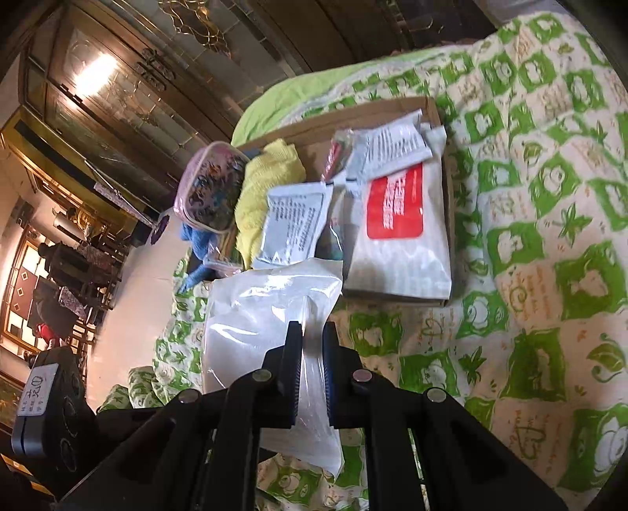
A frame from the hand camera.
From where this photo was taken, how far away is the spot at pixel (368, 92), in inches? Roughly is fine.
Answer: 10 in
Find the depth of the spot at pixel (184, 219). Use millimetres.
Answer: 225 mm
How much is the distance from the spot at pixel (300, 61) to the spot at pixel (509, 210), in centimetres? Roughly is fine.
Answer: 103 cm
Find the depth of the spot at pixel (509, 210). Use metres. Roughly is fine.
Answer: 0.13 m
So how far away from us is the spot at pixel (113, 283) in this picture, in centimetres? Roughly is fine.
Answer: 229 cm
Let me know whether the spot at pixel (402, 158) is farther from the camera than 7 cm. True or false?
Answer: True
